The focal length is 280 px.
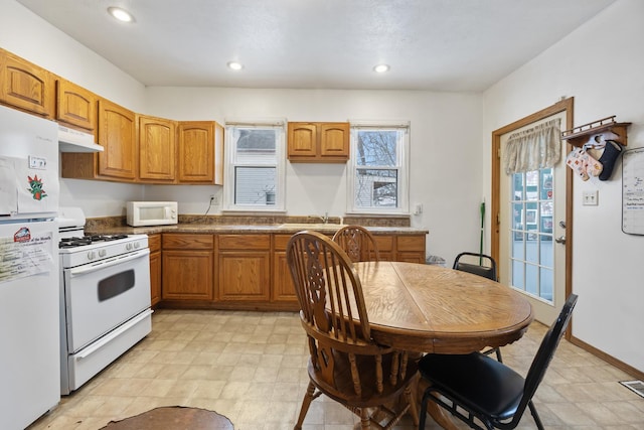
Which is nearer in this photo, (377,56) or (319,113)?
(377,56)

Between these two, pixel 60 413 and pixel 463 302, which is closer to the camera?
pixel 463 302

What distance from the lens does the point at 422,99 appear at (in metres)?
3.62

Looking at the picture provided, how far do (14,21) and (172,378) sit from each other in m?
2.88

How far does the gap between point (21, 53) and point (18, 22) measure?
0.23 metres

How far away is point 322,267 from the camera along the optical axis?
1.10m

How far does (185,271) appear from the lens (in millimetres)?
3008

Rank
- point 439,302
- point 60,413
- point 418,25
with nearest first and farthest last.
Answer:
point 439,302 < point 60,413 < point 418,25

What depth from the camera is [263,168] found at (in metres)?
3.65

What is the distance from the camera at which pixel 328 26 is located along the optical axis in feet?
7.71

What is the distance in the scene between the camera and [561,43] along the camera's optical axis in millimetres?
2484

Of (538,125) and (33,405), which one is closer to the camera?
(33,405)

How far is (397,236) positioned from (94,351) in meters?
2.65

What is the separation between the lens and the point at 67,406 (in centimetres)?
163

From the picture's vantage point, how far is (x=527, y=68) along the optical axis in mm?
2895

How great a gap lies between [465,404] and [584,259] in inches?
79.4

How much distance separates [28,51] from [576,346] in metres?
5.00

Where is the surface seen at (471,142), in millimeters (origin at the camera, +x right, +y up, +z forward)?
(1908, 925, 3625)

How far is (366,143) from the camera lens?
3668mm

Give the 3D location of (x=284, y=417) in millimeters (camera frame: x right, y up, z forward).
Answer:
(-206, -1105, 1551)

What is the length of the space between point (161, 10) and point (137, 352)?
2662 mm

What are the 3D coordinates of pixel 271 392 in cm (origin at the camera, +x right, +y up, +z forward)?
(-31, -110, 176)

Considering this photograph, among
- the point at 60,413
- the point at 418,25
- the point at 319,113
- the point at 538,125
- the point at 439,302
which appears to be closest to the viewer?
the point at 439,302
